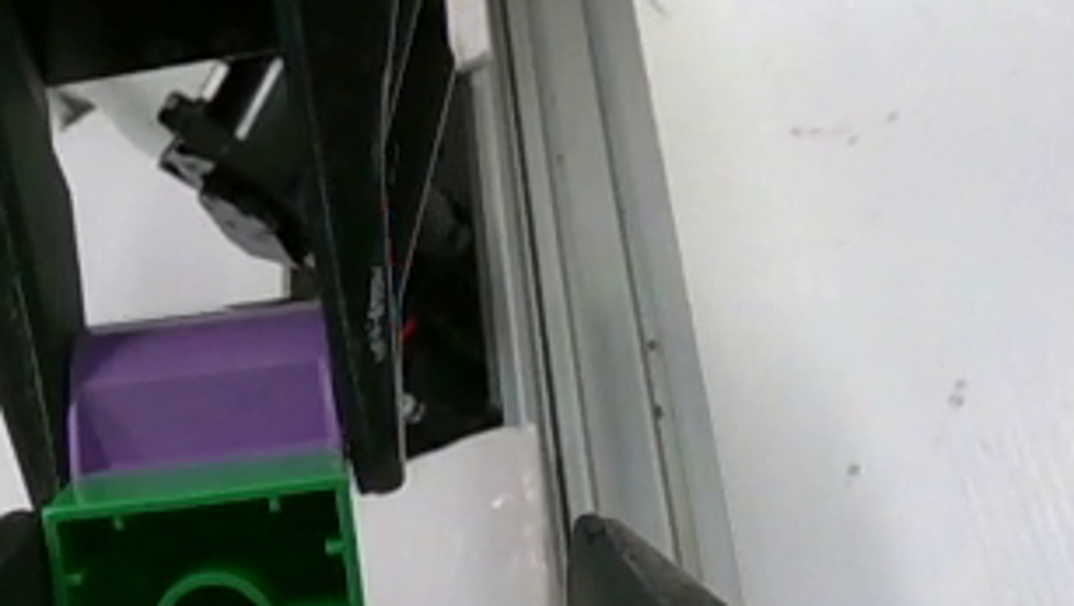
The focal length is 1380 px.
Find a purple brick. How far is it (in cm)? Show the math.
Position in the image: (218, 387)
Opposite edges: (71, 403), (329, 377)
Size in the image = √((329 − 71)² + (403 − 377)²) = 259 px
Physical size ≈ 3.0 cm
Depth = focal length × physical size / size in the image = 1380 × 3.0 / 259 = 16.0 cm
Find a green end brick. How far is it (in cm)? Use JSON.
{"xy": [204, 586], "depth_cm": 15.0}
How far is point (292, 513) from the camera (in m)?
0.15
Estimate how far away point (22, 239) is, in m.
0.16
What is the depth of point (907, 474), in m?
0.43
